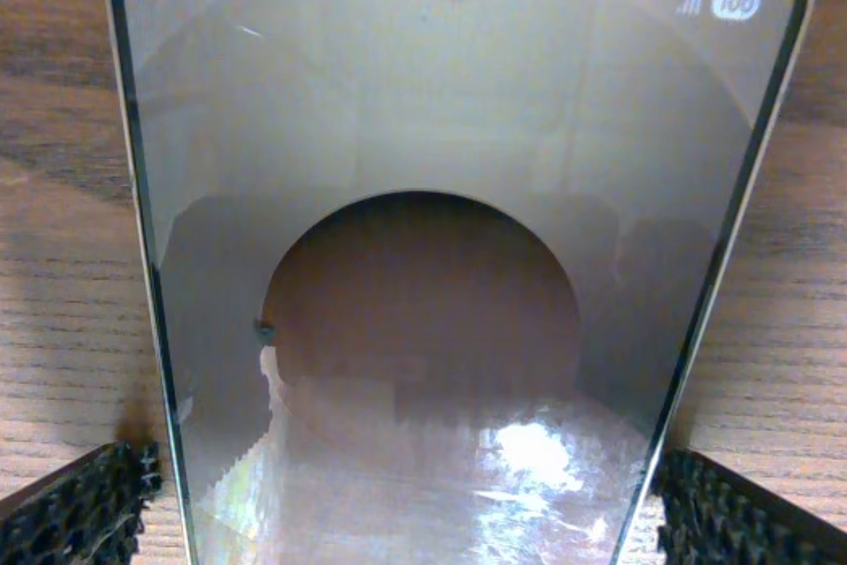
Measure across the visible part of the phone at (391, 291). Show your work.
True size ≈ 8.7 cm
Edges: (149, 291), (715, 291)
Apparent size = 715 − 149 = 566 px
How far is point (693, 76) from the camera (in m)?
0.07
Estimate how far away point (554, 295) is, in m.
0.08
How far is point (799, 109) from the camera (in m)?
0.07
